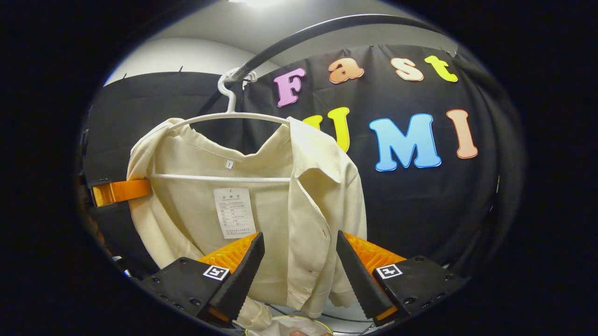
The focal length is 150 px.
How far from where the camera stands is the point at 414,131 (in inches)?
21.66

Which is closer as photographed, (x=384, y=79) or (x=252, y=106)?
(x=384, y=79)

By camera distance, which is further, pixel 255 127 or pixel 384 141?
pixel 255 127

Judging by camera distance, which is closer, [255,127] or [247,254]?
[247,254]

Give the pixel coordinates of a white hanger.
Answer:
[229, 115]

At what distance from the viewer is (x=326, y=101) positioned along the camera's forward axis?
2.559ft

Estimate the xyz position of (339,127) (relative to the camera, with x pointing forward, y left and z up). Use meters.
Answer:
(0.759, -0.210, 0.274)

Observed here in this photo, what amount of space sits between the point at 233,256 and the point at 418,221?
85.5cm

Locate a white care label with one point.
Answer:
(234, 212)

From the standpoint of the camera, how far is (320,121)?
0.812 m

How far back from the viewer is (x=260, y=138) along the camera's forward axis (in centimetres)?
104.0

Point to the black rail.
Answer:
(327, 25)

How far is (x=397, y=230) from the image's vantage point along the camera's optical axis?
62.4 centimetres

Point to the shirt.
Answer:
(299, 196)

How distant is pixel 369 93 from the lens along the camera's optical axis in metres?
0.644

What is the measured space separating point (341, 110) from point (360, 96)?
14.7 cm

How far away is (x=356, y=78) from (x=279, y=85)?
57.5cm

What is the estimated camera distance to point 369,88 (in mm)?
637

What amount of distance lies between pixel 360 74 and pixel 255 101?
2.812 ft

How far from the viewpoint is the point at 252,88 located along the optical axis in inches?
43.19

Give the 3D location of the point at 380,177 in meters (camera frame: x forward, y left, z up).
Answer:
(0.672, -0.400, -0.032)
